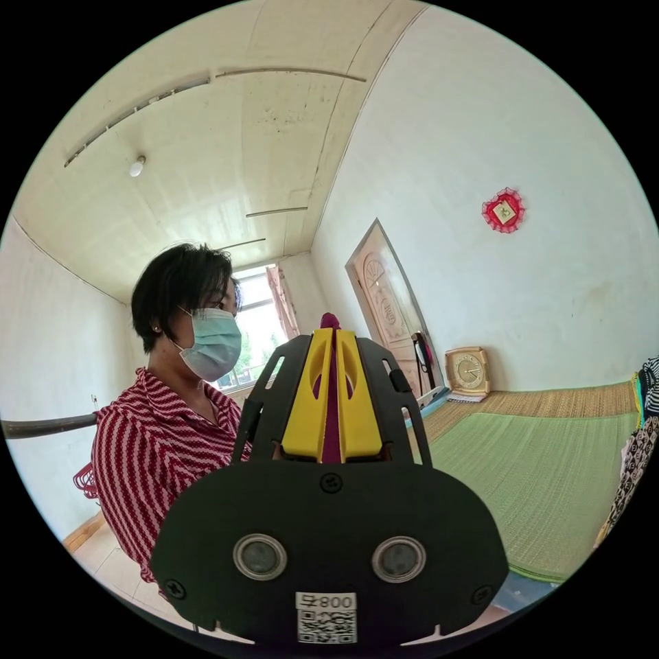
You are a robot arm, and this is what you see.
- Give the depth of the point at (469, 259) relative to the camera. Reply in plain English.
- Along the camera's viewing axis, the point at (469, 259) is 3 ft out.
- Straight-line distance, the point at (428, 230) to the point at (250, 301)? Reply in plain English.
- Going straight from the point at (428, 230) to the point at (250, 301) covers 11 ft.
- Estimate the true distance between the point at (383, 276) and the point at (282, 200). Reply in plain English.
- Measured point to point, the point at (383, 276) and the point at (282, 200) are 5 ft apart.
